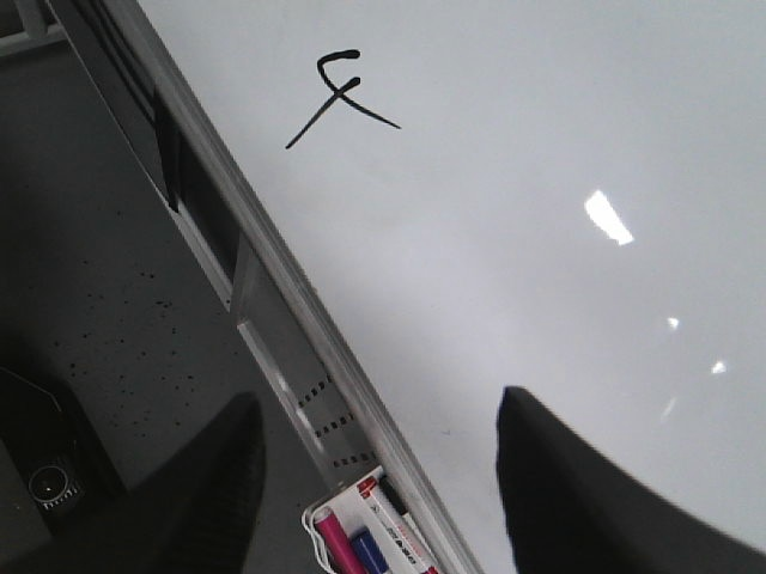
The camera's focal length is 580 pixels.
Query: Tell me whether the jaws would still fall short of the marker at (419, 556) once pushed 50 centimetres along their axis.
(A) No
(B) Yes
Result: A
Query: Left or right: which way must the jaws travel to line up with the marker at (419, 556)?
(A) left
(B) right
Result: B
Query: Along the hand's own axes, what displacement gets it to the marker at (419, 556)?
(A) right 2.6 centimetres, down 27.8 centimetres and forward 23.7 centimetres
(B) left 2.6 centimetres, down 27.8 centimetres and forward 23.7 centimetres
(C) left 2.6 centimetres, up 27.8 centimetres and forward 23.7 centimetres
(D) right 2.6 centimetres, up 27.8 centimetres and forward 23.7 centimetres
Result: A
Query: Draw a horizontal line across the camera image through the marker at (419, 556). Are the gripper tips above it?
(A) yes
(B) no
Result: A
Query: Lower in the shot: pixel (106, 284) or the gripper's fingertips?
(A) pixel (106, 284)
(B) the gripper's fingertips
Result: B
